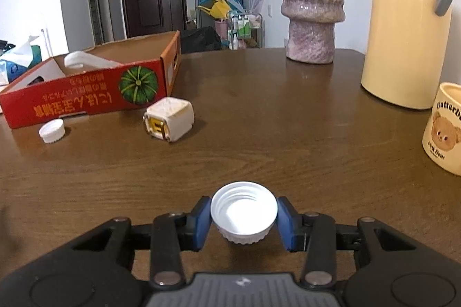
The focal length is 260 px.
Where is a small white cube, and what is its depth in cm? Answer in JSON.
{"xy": [169, 118], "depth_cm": 26.5}
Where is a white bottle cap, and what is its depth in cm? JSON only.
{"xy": [52, 131], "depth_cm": 27.8}
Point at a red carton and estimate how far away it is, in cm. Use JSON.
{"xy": [146, 75], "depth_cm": 32.5}
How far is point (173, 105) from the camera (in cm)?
28.4
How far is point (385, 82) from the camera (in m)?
0.352
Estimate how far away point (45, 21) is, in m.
1.901
